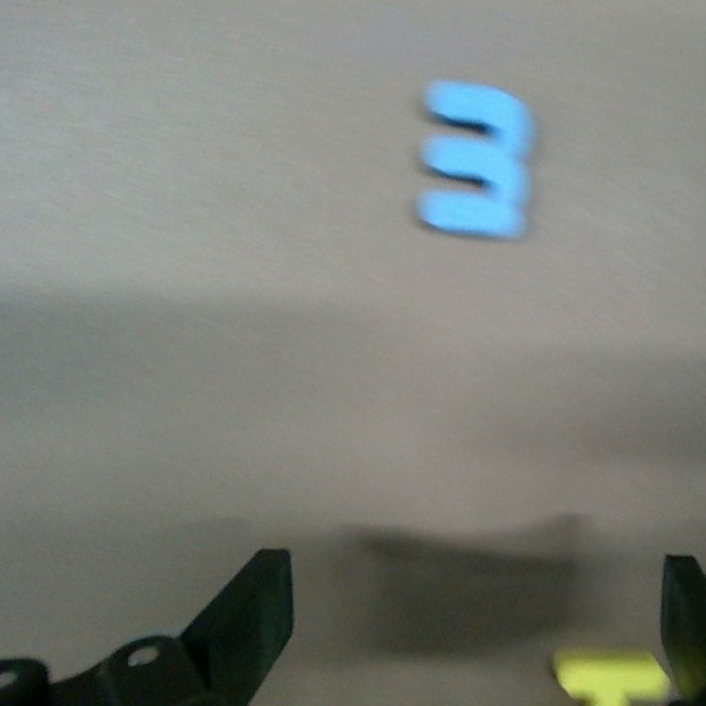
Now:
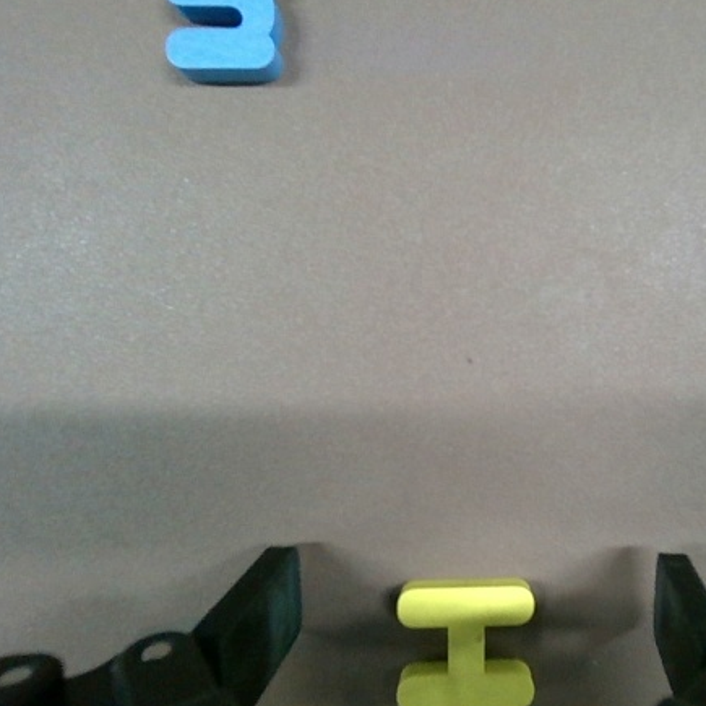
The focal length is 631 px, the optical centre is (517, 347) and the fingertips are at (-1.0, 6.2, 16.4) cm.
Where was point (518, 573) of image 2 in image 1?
[647, 649]
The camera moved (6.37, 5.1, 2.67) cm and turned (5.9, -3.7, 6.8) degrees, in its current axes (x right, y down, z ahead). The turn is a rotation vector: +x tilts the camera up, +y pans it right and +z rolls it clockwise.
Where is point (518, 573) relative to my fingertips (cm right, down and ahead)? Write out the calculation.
In image 1: (647, 649)
Lens distortion: small
With the camera's turn undone = (647, 649) rotated by (-5.9, 3.7, -6.8) degrees = (741, 718)
Shift in x = 741 - 518 = 223 px
Pixels from centre = 741 - 517 = 224 px
Depth = (focal length * move right - pixels from centre * move ahead) / shift = (631 * 6.37 - 224 * 2.67) / 223 = (4019.47 - 598.08) / 223 = 3421.39 / 223 = 15.3 cm
Right of the camera = (x - centre x) * depth / focal length = (518 - 517) * 15.3 / 631 = 0.0 cm
Down from the camera = (y - centre y) * depth / focal length = (573 - 347) * 15.3 / 631 = 5.5 cm
From the fingertips = (right, down, depth) - fingertips = (0.0, 5.5, 15.3) - (-1.0, 6.2, 16.4) = (1.0, -0.7, -1.1) cm
Between the fingers? yes
